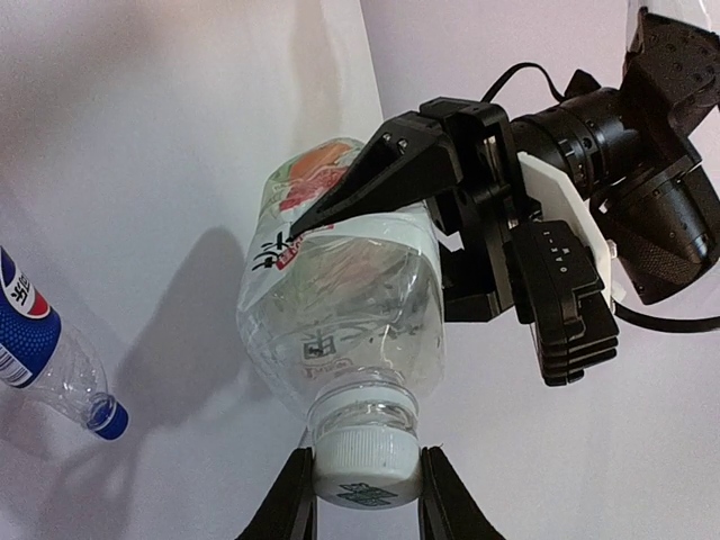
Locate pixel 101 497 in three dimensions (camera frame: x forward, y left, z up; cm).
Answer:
(24.3, 23.0, -20.3)

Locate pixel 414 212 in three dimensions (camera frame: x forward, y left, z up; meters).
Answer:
(0.146, -0.020, 0.022)

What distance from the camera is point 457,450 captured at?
578 millimetres

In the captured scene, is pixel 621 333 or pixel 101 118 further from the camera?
pixel 621 333

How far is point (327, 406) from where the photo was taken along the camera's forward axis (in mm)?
94

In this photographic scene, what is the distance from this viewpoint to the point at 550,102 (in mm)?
643

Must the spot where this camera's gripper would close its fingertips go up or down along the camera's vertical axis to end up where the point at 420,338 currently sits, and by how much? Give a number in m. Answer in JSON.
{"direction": "up", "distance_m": 0.030}

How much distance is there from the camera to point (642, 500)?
425 mm

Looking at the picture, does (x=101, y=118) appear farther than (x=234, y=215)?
No

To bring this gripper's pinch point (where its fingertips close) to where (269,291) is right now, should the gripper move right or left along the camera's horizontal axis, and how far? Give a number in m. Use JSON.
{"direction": "left", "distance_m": 0.033}

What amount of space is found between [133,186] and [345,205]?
0.709ft

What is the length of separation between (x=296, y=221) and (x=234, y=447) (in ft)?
1.248

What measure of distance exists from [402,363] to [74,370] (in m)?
0.260

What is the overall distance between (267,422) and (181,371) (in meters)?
0.197

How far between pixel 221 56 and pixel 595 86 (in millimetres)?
333

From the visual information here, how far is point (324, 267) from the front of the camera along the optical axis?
0.126 m

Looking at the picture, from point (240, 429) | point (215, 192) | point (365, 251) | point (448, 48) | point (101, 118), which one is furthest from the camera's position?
point (448, 48)

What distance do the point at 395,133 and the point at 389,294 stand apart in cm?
8.3

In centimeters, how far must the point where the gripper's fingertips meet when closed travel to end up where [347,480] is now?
1.5

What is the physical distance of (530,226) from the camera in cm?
12.3

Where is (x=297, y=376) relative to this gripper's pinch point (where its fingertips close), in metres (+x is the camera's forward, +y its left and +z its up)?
(0.032, 0.023, 0.016)

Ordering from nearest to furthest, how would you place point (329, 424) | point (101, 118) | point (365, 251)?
point (329, 424) < point (365, 251) < point (101, 118)

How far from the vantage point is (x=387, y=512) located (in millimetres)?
529

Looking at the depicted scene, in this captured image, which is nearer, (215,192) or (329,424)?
(329,424)

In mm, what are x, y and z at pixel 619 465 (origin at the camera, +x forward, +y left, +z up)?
(480, -427, -326)

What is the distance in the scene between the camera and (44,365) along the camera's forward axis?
0.160 m

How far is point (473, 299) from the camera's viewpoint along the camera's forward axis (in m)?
0.179
